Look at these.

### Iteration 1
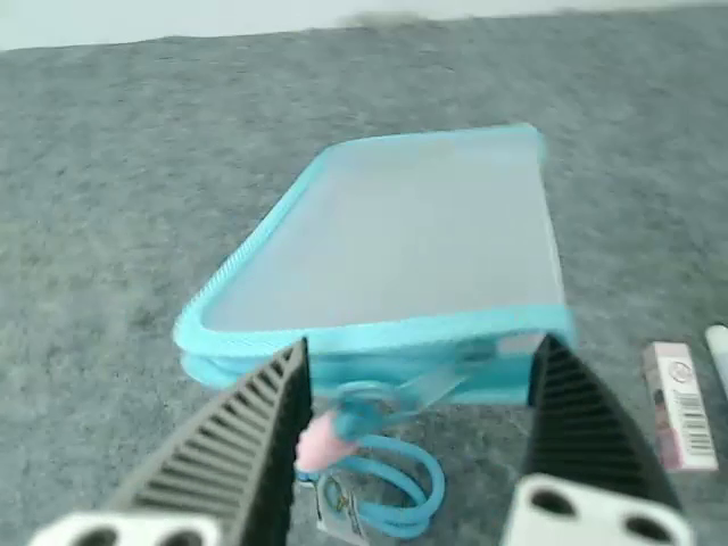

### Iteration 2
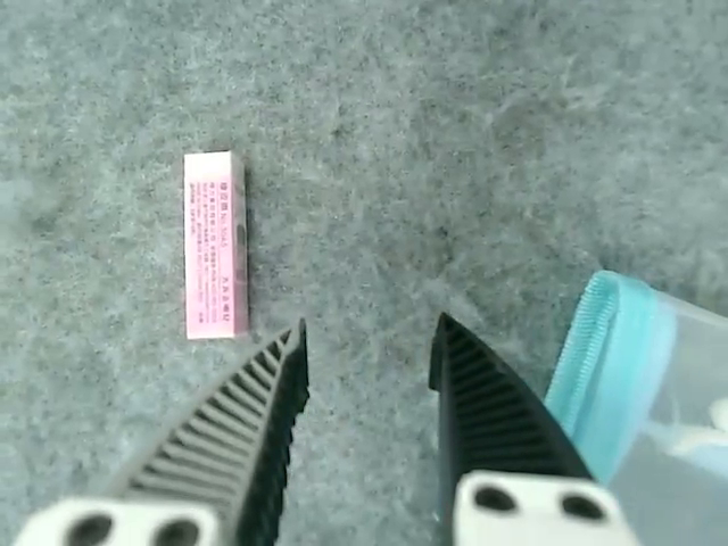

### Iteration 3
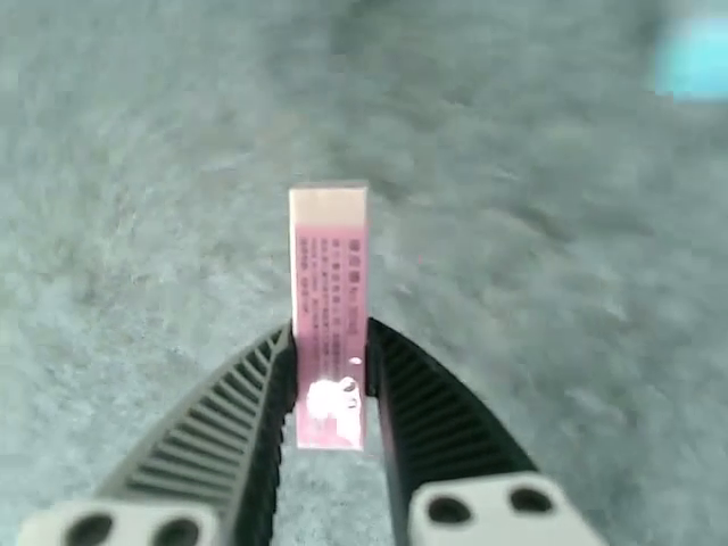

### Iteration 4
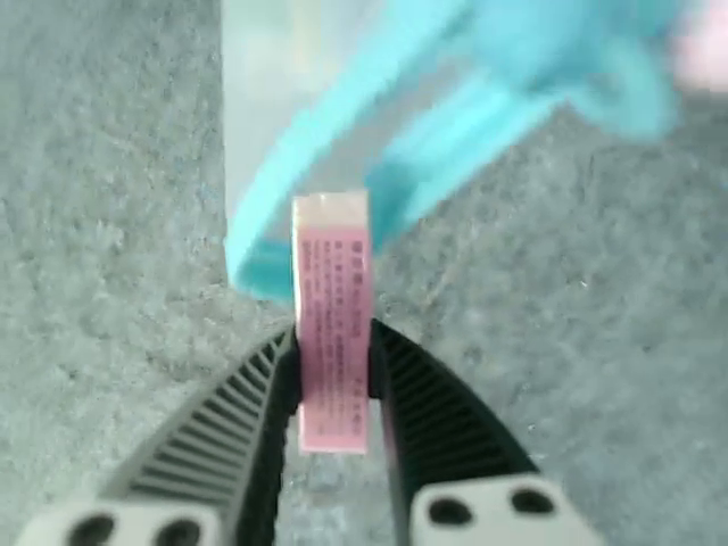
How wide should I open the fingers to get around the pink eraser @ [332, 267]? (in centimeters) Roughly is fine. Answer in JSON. {"value_cm": 2}
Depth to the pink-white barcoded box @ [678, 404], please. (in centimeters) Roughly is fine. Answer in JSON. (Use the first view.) {"value_cm": 23}
